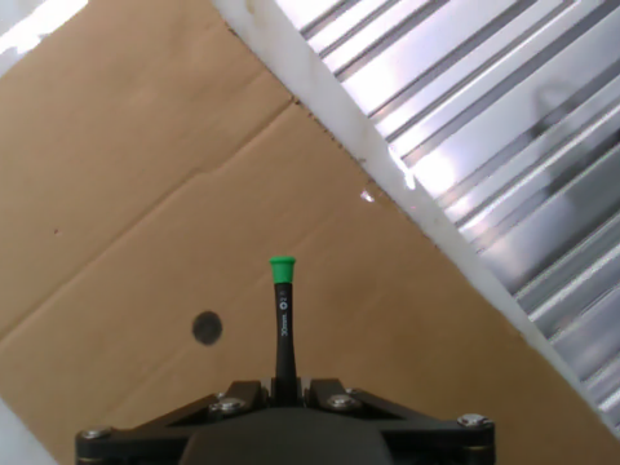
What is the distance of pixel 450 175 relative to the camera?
424mm

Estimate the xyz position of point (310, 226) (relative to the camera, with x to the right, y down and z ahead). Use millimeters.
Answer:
(0, -4, 407)

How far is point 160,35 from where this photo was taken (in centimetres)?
40.8

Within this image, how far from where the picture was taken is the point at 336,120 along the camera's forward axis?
418mm

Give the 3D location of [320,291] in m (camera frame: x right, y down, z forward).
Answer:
(0.008, 0.041, 0.404)

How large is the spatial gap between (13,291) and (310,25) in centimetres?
28.0

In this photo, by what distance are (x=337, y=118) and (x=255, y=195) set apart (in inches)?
3.23

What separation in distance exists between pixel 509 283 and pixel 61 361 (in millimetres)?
316

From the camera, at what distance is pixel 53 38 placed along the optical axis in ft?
1.328

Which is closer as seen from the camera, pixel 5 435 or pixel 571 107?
pixel 5 435

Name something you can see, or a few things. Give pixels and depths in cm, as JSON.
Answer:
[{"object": "cardboard", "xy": [137, 194], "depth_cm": 40.2}]

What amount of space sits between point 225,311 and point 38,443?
0.501 ft

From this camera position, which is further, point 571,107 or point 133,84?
point 571,107

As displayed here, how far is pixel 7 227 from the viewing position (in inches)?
15.58

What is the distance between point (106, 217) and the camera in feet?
1.312

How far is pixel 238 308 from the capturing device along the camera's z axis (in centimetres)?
40.0

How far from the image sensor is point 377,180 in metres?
0.416

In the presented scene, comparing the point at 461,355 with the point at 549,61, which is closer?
the point at 461,355
